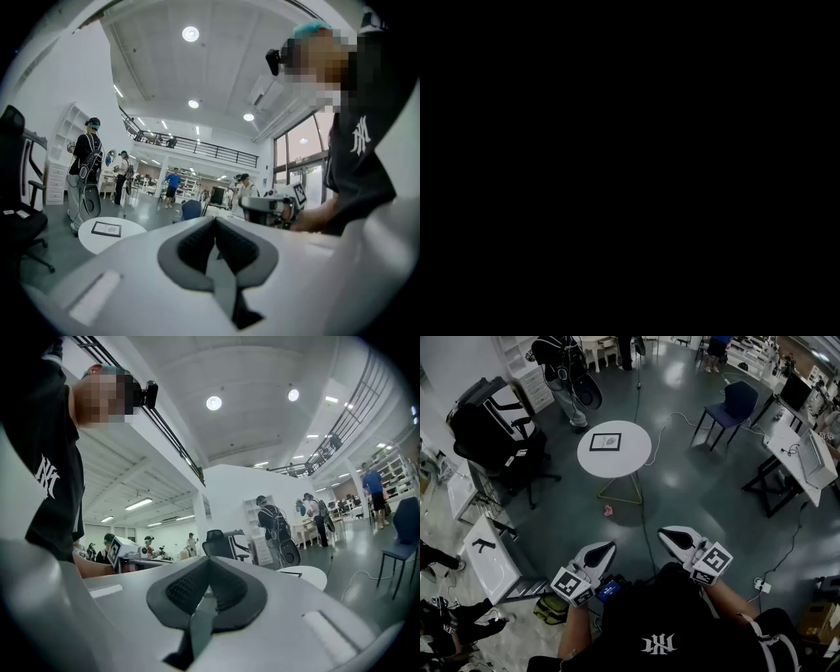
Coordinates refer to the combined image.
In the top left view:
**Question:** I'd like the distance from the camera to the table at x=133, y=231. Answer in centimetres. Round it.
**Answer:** Close to 55 centimetres.

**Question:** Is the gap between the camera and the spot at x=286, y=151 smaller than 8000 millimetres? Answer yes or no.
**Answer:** Yes.

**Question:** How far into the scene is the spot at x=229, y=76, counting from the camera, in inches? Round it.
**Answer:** 135 inches from the camera.

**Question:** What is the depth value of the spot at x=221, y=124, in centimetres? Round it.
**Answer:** That's 569 centimetres.

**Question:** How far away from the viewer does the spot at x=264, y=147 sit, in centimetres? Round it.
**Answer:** It's about 513 centimetres away.

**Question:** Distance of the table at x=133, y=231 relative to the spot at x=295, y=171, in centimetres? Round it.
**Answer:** Around 442 centimetres.

